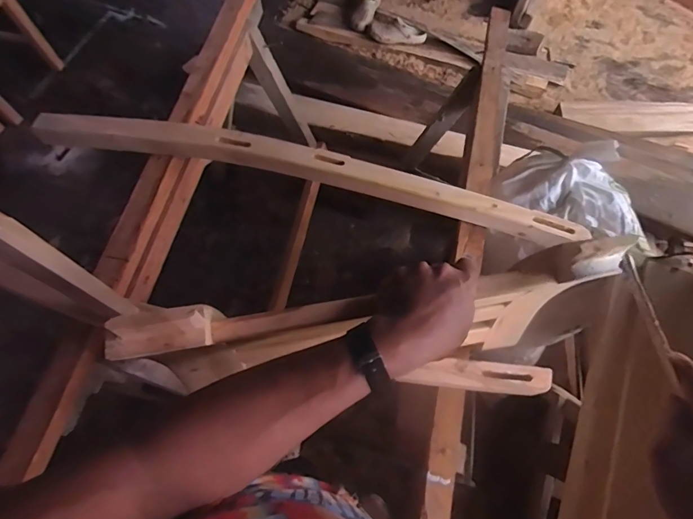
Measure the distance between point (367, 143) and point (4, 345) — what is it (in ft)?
5.256

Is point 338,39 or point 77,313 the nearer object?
point 77,313

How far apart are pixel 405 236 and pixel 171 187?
1022 millimetres

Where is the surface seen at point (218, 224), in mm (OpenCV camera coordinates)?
(-536, -148, 1725)

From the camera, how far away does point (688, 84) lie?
80.06 inches

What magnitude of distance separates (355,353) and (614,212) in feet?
2.652

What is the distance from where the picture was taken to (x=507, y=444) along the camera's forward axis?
52.91 inches

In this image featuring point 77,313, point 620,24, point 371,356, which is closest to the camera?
point 371,356

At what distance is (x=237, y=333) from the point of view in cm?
40.8

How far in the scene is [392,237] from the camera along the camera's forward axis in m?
1.678

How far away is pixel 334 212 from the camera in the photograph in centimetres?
154.0

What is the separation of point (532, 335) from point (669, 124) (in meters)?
1.453

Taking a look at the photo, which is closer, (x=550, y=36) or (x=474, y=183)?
(x=474, y=183)

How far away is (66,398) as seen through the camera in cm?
66.5

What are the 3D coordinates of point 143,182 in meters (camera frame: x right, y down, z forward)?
(-0.418, -0.159, 0.848)

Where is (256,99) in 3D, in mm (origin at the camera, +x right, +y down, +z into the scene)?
(-337, -600, 1539)

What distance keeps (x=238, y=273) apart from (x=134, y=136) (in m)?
0.878

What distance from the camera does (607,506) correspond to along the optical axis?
60.1cm

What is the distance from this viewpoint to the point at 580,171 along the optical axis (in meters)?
0.948

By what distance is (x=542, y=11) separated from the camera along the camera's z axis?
7.178ft

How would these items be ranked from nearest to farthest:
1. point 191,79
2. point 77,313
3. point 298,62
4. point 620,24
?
point 77,313 < point 191,79 < point 298,62 < point 620,24

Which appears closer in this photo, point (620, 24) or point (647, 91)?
point (647, 91)

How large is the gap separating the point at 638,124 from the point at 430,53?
100.3 cm
